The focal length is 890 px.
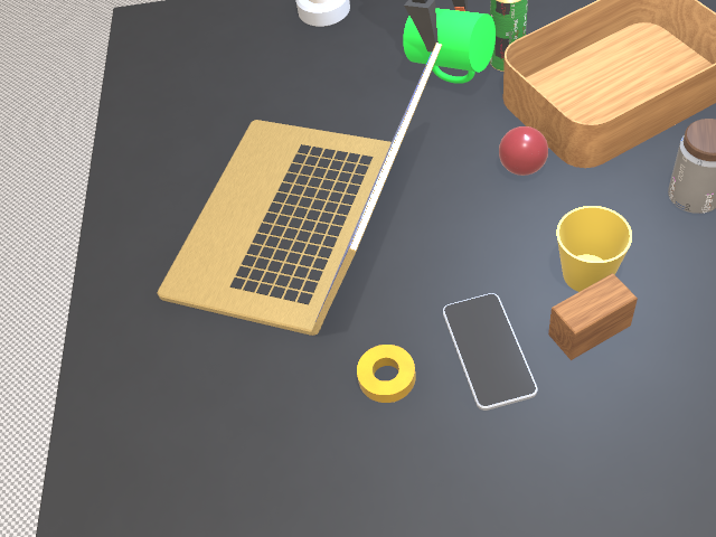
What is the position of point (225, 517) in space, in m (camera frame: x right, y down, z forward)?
(-0.147, 0.276, 0.990)

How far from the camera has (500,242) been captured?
46.31 inches

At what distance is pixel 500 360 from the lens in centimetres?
106.1

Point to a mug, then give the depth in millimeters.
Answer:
(458, 41), 1250 millimeters

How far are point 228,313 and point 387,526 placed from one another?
0.347m

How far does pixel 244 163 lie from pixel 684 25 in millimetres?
687

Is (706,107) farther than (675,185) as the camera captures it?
Yes

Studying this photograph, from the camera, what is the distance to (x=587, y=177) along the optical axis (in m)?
1.226

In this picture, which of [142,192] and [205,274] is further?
[142,192]

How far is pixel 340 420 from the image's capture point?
3.434 ft

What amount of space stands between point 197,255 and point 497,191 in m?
0.418

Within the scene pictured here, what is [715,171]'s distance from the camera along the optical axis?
43.24 inches

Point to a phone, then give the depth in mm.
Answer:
[489,351], 1070 mm

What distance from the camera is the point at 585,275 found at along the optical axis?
3.522ft

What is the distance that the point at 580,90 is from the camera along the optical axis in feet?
4.343

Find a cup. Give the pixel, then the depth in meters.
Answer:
(592, 243), 1.130 meters

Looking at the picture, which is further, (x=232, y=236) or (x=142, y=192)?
(x=142, y=192)

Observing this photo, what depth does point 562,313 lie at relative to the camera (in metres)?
1.029

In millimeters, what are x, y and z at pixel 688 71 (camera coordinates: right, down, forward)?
(488, -291, 1323)

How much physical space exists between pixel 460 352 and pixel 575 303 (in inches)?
5.80
